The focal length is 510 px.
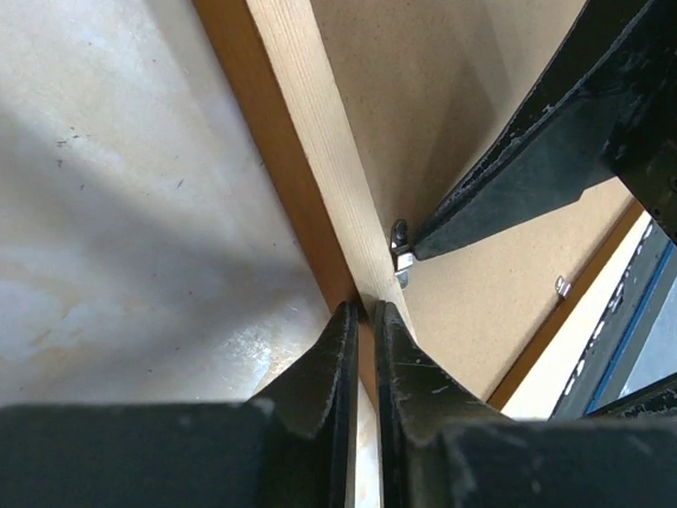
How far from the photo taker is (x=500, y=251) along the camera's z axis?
0.698ft

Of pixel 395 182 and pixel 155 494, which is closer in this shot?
pixel 155 494

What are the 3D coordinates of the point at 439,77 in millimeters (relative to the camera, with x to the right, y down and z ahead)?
(31, -54, 154)

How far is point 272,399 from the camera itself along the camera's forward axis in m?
0.082

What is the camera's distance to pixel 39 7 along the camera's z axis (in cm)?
9.2

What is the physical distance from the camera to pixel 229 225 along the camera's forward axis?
0.130 meters

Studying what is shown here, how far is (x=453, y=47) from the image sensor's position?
15.5 cm

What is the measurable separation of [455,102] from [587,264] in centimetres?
17.1

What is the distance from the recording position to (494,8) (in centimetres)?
16.4

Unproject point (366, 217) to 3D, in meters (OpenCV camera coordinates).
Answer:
(0.007, -0.010, 0.134)

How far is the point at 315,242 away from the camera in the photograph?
5.48 inches

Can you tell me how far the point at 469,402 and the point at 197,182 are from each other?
7.9 centimetres

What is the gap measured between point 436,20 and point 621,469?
0.142 meters

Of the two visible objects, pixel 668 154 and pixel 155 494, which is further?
pixel 668 154

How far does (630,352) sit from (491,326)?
27.4 centimetres

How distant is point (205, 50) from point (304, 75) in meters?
0.023

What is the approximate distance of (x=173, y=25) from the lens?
108 millimetres

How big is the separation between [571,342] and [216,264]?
0.929 feet

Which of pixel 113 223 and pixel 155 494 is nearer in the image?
pixel 155 494

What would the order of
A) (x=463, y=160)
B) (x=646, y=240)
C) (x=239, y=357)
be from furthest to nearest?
(x=646, y=240), (x=463, y=160), (x=239, y=357)

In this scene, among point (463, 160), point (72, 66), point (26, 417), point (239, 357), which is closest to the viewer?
point (26, 417)

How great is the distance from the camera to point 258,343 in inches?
5.83

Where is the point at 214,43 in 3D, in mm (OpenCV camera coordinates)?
(-27, -46, 113)
